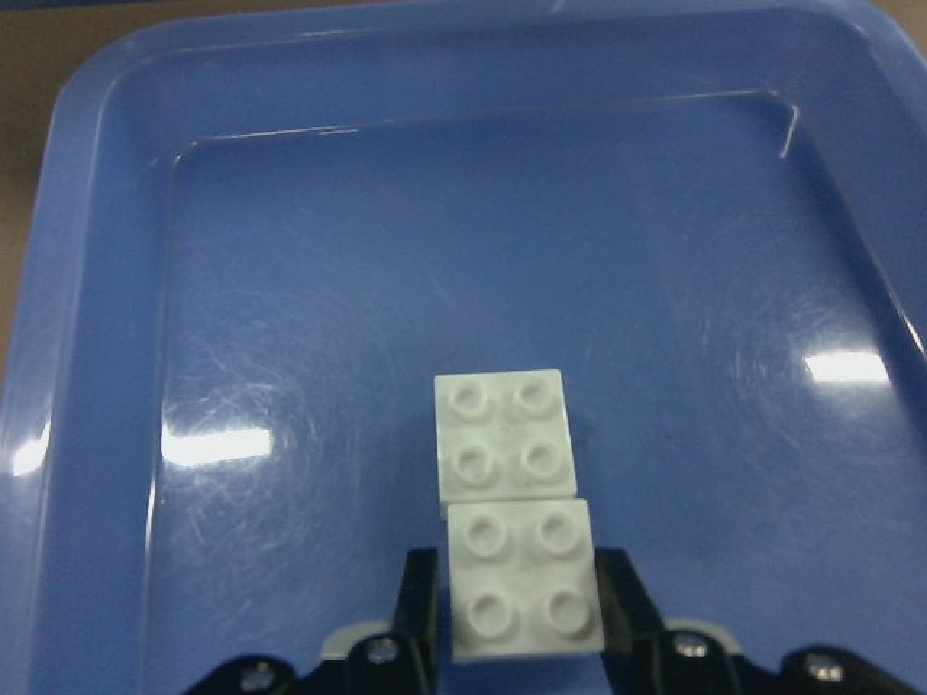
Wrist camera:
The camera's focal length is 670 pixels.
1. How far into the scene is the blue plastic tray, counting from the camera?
0.206 meters
